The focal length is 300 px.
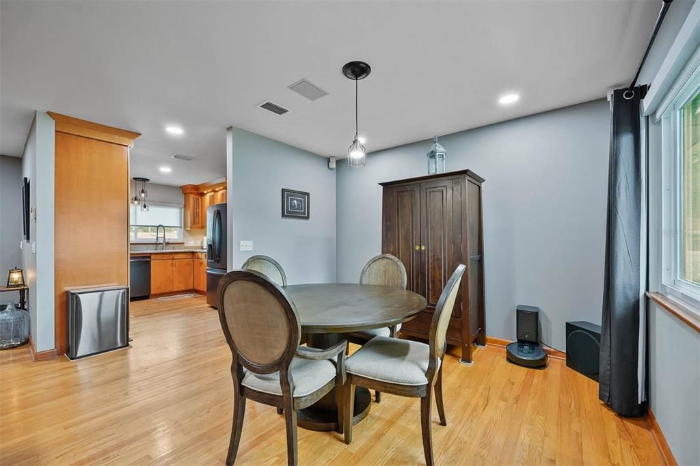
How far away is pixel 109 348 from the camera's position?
3053mm

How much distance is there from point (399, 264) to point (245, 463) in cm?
175

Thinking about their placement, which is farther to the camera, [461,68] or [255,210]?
[255,210]

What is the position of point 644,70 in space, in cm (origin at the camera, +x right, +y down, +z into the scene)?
(198, -109, 200)

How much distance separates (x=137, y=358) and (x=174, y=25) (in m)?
2.85

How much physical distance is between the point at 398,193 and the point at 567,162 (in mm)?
1574

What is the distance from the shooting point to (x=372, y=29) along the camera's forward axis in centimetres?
175

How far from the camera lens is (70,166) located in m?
3.03

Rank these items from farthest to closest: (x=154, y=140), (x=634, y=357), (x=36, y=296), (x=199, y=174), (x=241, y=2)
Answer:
(x=199, y=174), (x=154, y=140), (x=36, y=296), (x=634, y=357), (x=241, y=2)

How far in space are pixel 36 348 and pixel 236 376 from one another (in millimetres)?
2801

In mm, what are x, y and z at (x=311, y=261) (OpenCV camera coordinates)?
(-542, 398, 4180)

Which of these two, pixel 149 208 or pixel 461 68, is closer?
pixel 461 68

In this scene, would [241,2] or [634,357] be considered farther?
[634,357]

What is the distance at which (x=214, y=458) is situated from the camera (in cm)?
153

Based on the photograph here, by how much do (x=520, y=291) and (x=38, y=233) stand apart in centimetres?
471

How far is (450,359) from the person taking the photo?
281 cm

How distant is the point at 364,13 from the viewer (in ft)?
5.31

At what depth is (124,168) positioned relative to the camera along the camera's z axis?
3400 mm

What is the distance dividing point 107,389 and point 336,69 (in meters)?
2.94

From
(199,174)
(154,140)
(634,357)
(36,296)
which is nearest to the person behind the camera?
(634,357)

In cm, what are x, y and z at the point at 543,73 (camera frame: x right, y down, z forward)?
(144, -118, 221)

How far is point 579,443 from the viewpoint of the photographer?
1628 millimetres

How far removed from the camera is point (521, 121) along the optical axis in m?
3.02
